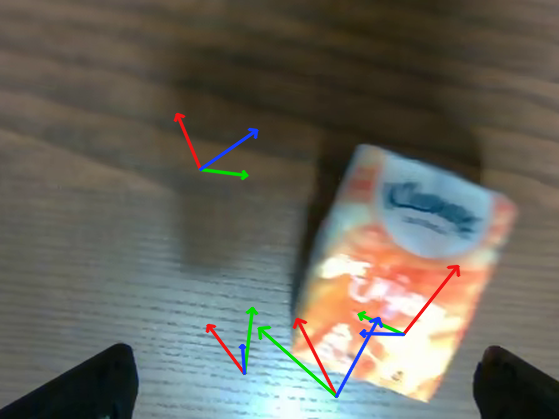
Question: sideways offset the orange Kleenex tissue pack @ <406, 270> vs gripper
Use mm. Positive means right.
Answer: 32

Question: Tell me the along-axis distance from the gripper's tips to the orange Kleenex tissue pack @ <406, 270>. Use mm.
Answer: 34

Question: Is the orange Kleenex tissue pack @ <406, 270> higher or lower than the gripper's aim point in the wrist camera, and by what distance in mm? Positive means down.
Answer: -6

